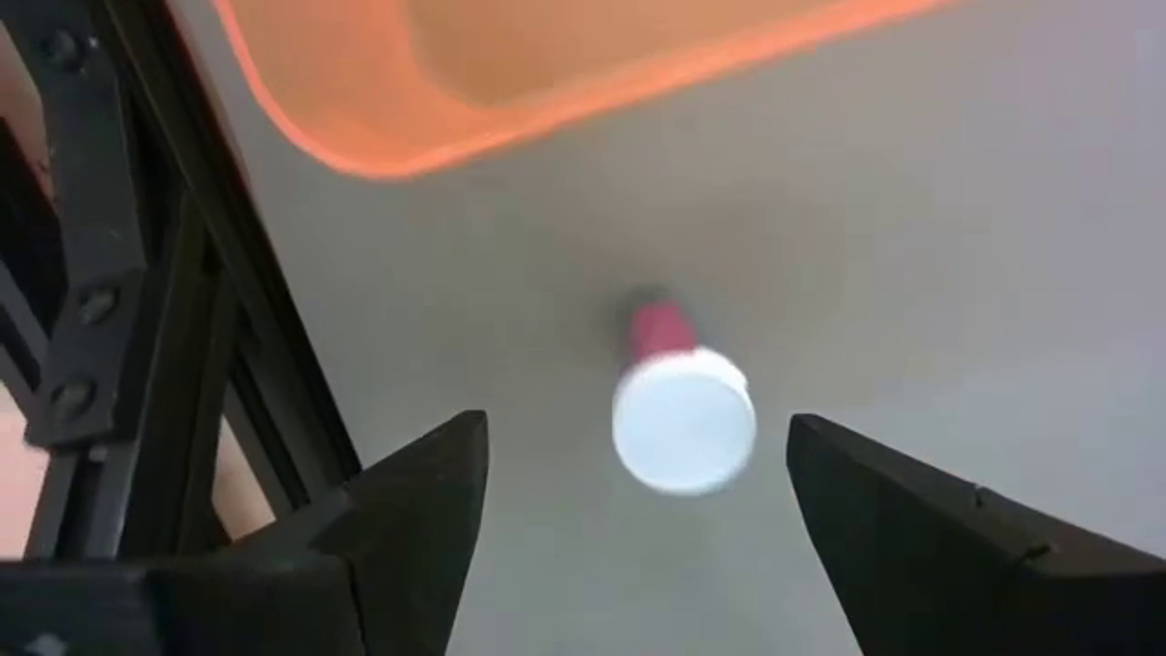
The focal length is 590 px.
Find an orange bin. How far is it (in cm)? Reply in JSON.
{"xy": [549, 92], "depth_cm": 14.9}
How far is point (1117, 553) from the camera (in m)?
0.059
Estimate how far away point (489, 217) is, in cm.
16.2
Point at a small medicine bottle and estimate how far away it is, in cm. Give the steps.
Position in the image: (684, 420)
Opposite edges: (614, 397), (749, 397)
Span in pixels = 749 - 614 = 135 px
Actual span: about 2.5 cm
Distance = focal length * actual span / span in pixels = 590 * 2.5 / 135 = 10.9 cm
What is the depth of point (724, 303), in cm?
16.9
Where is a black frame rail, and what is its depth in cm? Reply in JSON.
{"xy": [110, 310], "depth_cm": 12.1}
